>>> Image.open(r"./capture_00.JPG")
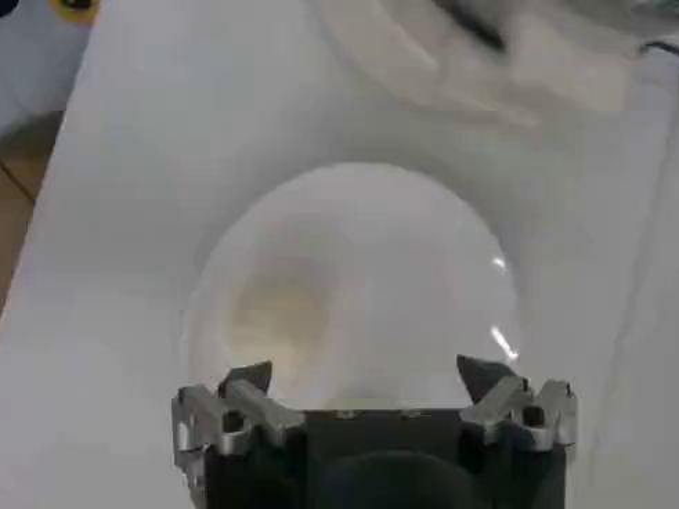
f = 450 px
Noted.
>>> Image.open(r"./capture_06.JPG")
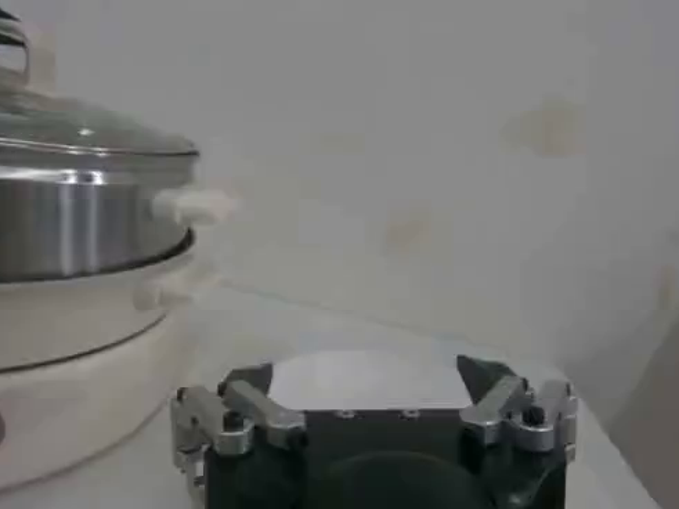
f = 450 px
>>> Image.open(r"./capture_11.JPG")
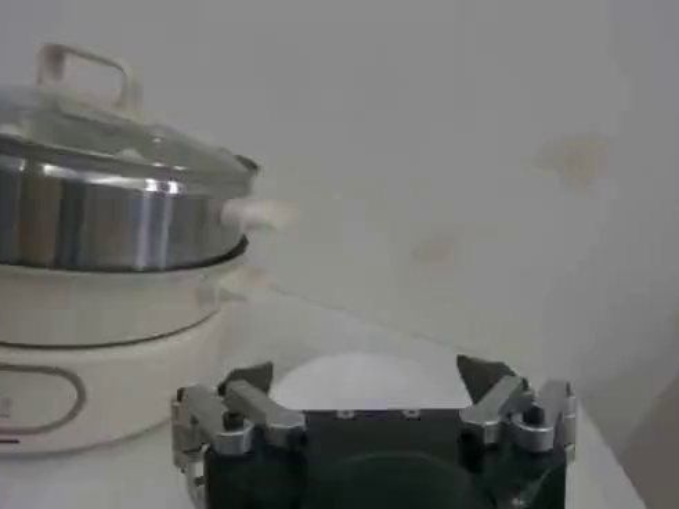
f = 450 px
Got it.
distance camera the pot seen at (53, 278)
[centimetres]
27.5 centimeters
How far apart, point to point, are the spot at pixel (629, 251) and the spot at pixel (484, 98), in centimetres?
29.6 centimeters
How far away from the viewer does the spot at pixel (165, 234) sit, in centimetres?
30.5 centimeters
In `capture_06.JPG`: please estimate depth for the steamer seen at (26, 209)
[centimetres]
23.9 centimeters
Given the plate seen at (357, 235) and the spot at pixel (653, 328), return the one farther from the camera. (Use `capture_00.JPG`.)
the spot at pixel (653, 328)
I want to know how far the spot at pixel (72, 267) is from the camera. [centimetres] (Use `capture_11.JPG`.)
27.9 centimeters
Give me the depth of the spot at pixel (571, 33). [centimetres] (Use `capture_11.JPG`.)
58.8 centimeters
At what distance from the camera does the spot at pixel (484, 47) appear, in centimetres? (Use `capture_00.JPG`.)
27.5 centimeters
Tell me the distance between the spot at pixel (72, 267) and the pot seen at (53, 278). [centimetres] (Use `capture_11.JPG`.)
1.3 centimeters
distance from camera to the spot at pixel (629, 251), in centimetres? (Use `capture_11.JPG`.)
62.4 centimeters
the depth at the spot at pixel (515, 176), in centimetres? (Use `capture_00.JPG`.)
45.3 centimeters
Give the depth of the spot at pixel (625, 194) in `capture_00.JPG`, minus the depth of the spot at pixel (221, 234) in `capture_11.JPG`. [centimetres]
14.6 centimeters
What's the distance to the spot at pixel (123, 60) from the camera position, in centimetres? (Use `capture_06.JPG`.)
65.1 centimeters
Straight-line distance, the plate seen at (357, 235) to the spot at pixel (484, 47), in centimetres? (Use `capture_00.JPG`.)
18.0 centimeters
